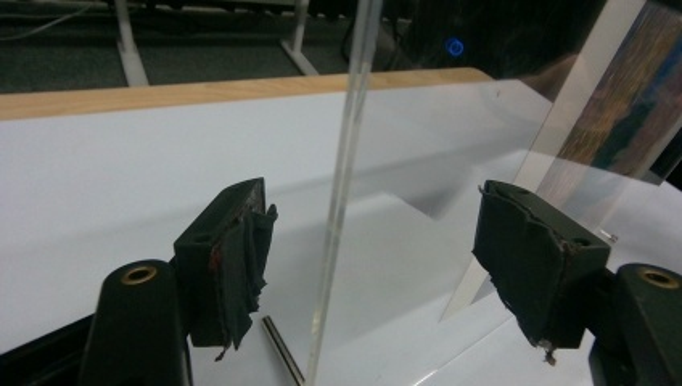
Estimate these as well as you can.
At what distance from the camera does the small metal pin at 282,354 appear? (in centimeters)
18.7 cm
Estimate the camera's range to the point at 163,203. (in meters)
0.237 m
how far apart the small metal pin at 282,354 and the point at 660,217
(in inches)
17.5 in
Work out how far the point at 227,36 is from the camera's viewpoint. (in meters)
1.828 m
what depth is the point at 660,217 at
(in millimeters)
389 mm
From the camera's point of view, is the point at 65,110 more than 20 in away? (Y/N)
N
